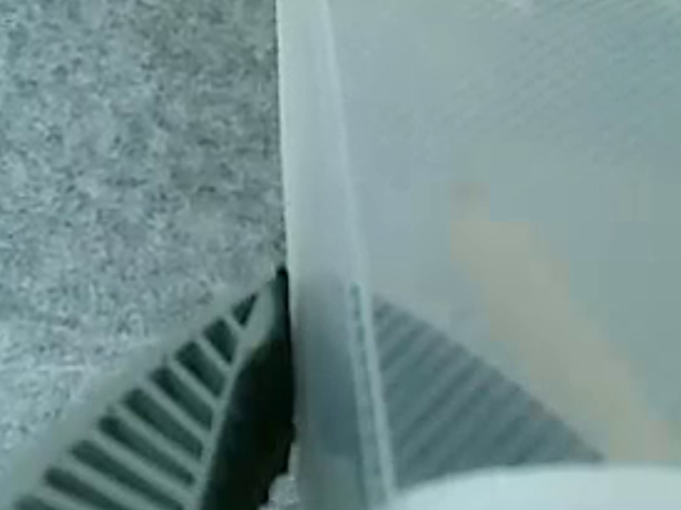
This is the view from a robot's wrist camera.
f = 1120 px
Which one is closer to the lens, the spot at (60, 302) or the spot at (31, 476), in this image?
The spot at (31, 476)

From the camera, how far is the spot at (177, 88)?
~10.3 inches

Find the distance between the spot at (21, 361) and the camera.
~10.7 inches

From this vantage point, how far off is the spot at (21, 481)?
~3.3 inches

